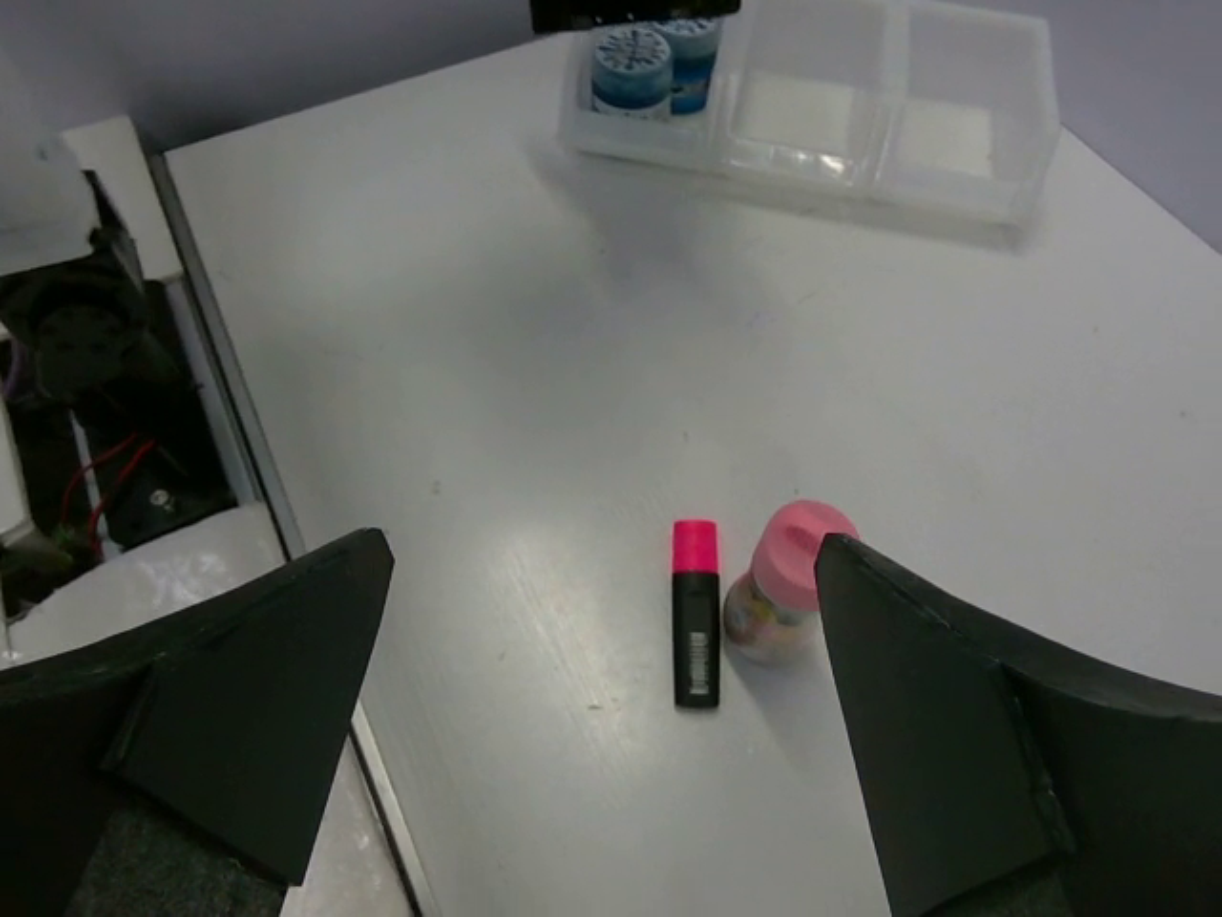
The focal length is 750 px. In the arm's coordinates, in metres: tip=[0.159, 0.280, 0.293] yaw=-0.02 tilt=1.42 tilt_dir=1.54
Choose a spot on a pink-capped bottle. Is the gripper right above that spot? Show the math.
Pink-capped bottle: at (774, 597)
Going straight down, the gripper lands at: (612, 770)
Error right in the picture ≈ 0.071 m
Error up in the picture ≈ 0.057 m
Picture right, in the arm's axes = (cos(yaw), sin(yaw)) = (cos(-0.02), sin(-0.02)) = (1.000, -0.020)
Picture up, in the arm's axes = (-sin(yaw), cos(yaw)) = (0.020, 1.000)
Move = error right × picture right + error up × picture up = 0.071 × (1.000, -0.020) + 0.057 × (0.020, 1.000) = (0.072, 0.056) m
New position = tip + move = (0.159, 0.280) + (0.072, 0.056) = (0.231, 0.336) m
Distance to move = √(0.072² + 0.056²) = 0.091 m
Lined up (within 0.02 m)? 0.091 ≥ 0.02, so no
